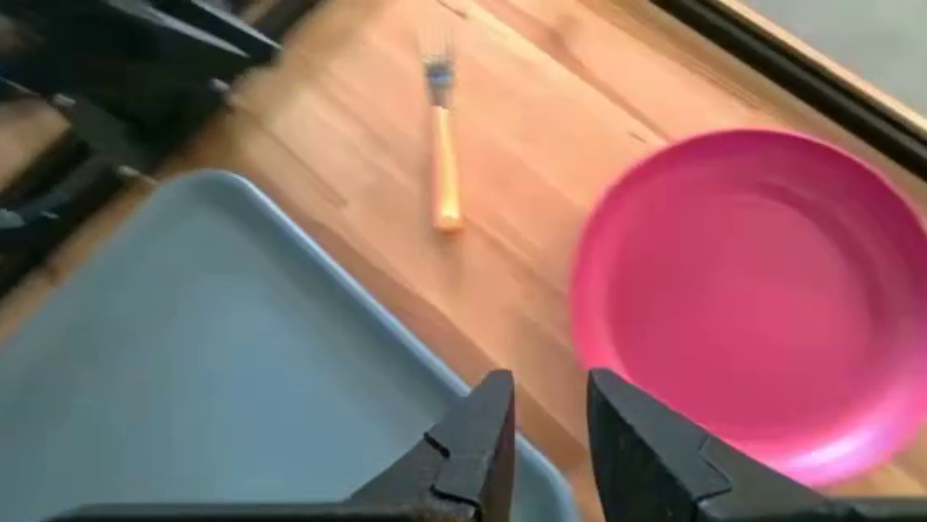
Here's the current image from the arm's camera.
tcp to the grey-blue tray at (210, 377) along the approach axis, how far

Approximately 28.0 cm

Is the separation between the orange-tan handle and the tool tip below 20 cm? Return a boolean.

False

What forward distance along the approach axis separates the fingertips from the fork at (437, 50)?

Approximately 42.9 cm

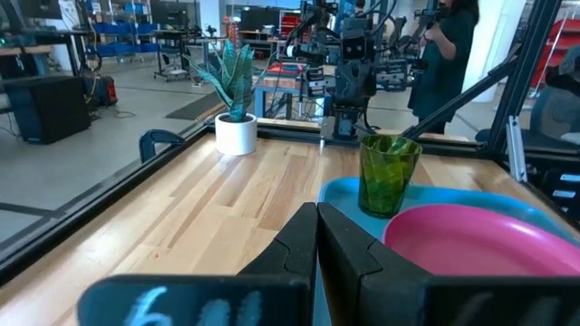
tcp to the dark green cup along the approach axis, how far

Approximately 31.2 cm

